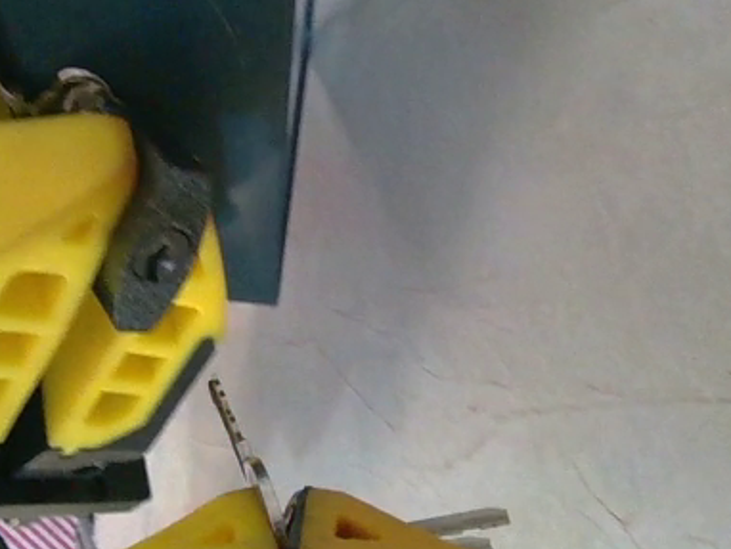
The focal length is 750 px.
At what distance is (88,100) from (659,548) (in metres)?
0.137

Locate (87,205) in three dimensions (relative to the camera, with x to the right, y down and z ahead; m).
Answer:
(-0.045, -0.011, 0.116)

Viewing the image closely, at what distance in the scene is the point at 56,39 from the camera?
0.423 feet

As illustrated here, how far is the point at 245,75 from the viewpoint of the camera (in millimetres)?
134

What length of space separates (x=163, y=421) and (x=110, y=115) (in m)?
0.070

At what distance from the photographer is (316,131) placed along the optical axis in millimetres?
282

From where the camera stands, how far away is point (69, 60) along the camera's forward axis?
0.132m

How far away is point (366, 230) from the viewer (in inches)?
9.73

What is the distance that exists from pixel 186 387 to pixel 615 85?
111 mm

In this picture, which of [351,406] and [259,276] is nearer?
[259,276]

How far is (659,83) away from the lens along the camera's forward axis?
0.153m

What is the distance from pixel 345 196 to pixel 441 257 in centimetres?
6.1

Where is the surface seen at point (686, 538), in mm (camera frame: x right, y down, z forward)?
(58, 48, 145)

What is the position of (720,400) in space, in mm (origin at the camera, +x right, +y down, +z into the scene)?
(62, 22, 140)

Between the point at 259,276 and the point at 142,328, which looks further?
the point at 259,276

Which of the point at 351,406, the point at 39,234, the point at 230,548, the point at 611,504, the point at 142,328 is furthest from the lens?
the point at 351,406

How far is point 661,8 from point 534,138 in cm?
4.0

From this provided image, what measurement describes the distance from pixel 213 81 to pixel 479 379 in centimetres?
10.4

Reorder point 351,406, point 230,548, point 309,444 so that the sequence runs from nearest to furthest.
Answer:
1. point 230,548
2. point 351,406
3. point 309,444

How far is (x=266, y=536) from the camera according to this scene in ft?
0.254

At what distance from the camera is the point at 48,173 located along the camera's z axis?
117 millimetres

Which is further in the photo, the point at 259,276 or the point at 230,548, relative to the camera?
the point at 259,276

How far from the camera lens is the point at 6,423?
0.133 m
